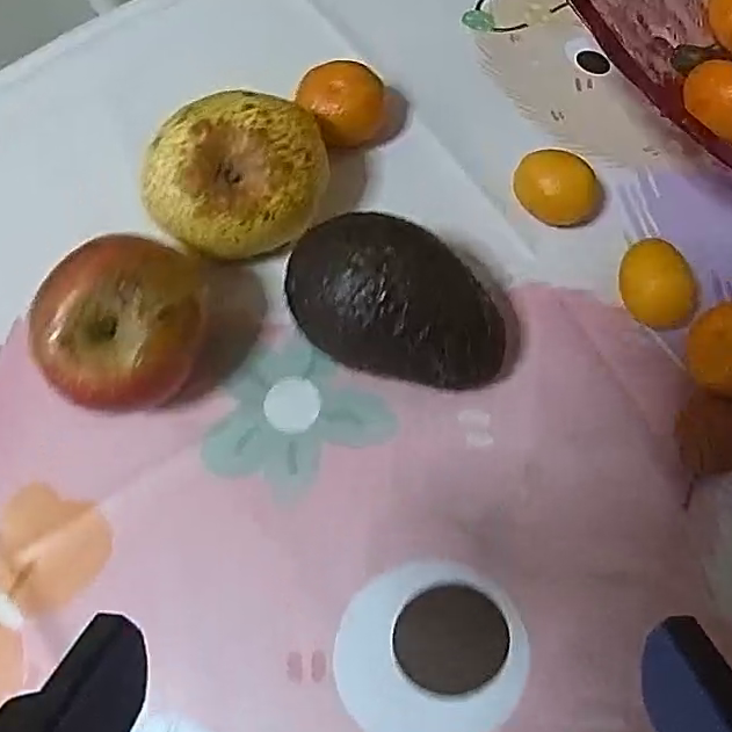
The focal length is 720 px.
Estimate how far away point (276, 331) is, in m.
0.273
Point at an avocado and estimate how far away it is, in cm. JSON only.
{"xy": [379, 290], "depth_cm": 22.3}
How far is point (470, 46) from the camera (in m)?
0.319
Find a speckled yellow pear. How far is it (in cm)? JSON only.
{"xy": [238, 171], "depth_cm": 24.1}
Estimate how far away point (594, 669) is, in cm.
23.9
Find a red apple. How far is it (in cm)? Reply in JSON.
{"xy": [122, 312], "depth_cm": 22.0}
